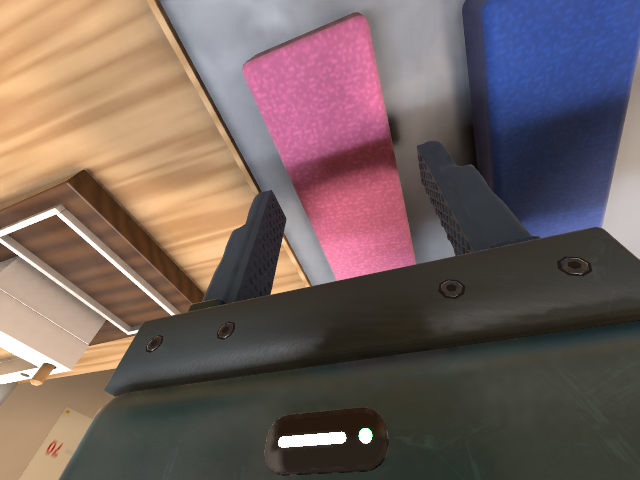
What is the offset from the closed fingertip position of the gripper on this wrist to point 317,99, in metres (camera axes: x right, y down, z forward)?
(-0.014, -0.034, -0.019)

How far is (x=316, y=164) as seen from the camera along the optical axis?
150 millimetres

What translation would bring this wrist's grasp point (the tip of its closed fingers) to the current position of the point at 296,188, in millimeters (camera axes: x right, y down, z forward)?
(-26, 0, 10)

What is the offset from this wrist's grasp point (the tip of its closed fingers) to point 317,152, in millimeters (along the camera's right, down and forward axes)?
(-14, -16, -4)

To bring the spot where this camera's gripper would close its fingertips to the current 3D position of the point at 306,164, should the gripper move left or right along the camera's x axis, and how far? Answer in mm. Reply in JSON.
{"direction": "left", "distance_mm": 20}

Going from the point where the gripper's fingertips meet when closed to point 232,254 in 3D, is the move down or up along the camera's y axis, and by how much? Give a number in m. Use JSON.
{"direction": "down", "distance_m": 0.034}

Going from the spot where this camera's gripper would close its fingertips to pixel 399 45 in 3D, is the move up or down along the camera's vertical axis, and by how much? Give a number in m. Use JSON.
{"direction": "up", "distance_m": 0.065}

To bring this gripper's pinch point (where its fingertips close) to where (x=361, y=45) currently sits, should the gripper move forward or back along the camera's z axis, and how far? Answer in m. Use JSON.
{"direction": "back", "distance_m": 0.033}

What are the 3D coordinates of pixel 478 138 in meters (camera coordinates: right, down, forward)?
(0.084, -0.054, 0.156)

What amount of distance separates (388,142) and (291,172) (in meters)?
0.051

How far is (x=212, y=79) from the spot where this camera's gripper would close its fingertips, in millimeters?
88

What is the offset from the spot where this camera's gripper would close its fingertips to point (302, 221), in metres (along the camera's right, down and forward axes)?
(-0.025, 0.015, 0.058)

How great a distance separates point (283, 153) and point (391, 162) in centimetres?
5.4

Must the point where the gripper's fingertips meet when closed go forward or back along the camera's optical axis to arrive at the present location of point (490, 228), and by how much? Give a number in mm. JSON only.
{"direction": "back", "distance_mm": 68}

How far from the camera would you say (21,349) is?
0.216 meters

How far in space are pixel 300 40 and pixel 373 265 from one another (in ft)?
0.427

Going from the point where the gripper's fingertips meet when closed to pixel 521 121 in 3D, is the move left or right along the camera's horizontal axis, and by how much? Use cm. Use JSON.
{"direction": "right", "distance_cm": 7.8}

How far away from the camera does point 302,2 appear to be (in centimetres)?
13.1

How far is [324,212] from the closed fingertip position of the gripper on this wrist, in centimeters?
2.5

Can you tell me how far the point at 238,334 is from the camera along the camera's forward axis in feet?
0.219
